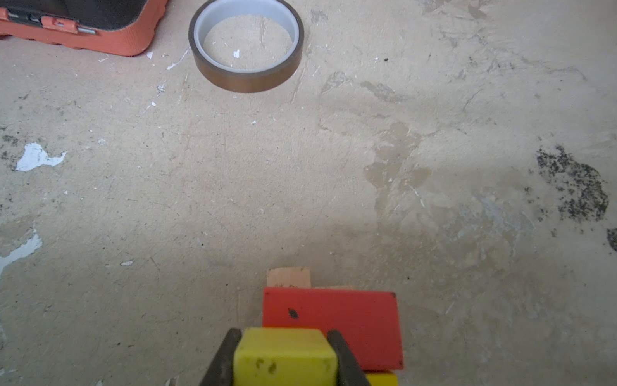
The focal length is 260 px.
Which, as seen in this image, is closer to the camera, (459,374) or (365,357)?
(365,357)

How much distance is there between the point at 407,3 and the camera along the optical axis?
26.8 cm

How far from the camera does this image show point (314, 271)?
0.536ft

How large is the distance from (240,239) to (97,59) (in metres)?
0.185

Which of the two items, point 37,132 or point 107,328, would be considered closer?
point 107,328

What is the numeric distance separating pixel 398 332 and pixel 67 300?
17.9 cm

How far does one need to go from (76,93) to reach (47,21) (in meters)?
0.044

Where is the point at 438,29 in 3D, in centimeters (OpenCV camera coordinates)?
(11.9, -14.1, 25.9)

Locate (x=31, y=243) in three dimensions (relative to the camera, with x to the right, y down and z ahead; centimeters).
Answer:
(-17.2, 2.9, 14.4)

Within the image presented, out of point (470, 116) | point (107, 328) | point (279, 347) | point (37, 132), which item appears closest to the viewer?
point (279, 347)

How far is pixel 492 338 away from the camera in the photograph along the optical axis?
16.5cm

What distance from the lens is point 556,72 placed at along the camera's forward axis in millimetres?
256

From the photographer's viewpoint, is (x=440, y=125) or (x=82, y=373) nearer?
(x=82, y=373)

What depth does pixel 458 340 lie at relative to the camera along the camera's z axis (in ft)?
0.531

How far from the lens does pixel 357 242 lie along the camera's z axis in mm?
174

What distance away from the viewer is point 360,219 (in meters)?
0.180

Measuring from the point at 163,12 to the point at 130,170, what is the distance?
5.37 inches

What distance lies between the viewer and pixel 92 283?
142 mm

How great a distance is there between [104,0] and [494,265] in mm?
299

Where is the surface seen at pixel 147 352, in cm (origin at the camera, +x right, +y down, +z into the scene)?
(-8.9, 8.2, 13.5)

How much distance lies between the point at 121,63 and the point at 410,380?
0.950 ft

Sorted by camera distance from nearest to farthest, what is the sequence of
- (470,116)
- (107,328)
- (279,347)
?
(279,347)
(107,328)
(470,116)

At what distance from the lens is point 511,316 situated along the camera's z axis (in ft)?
0.563
